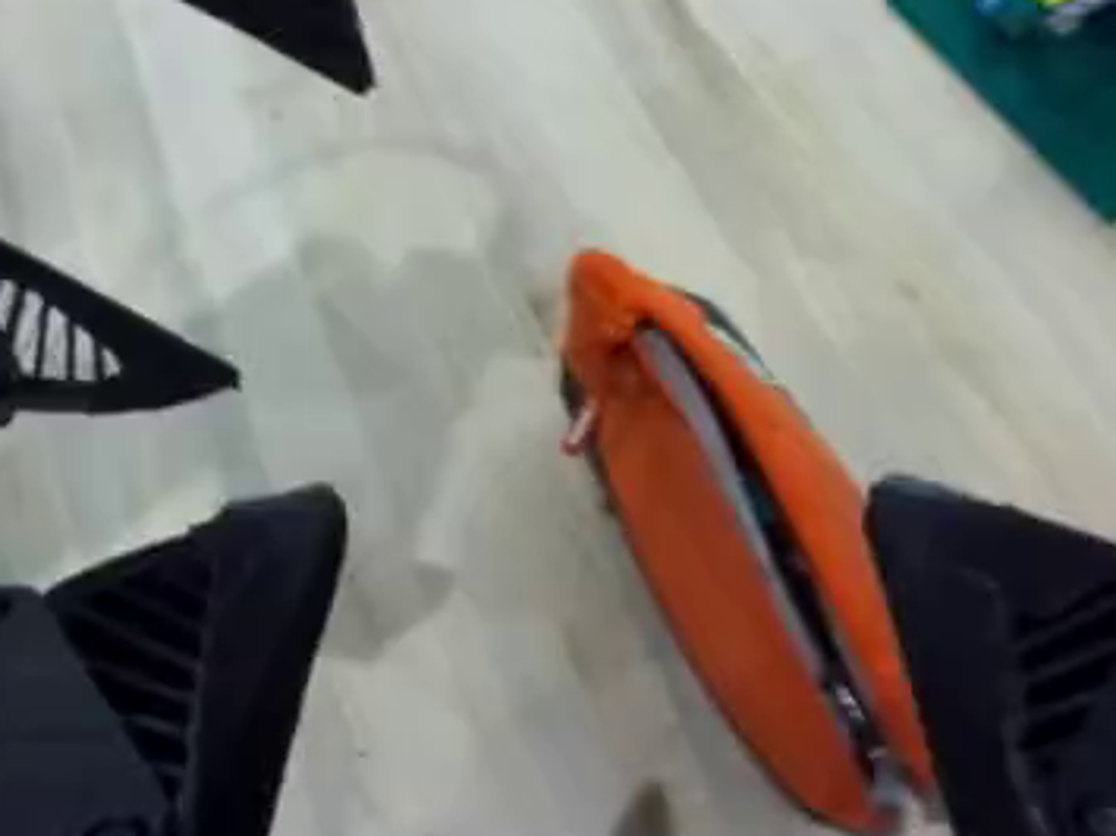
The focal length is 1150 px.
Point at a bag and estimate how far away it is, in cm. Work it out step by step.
Pixel: (727, 535)
Opposite edges: (595, 252), (902, 812)
Size in the image = sqrt((902 - 595)^2 + (812 - 252)^2) = 639 px
True size ≈ 22.0 cm
Depth = focal length * true size / size in the image = 1150 * 22.0 / 639 = 39.6 cm
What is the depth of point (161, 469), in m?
0.522
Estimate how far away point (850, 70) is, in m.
0.539
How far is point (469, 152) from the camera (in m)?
0.566
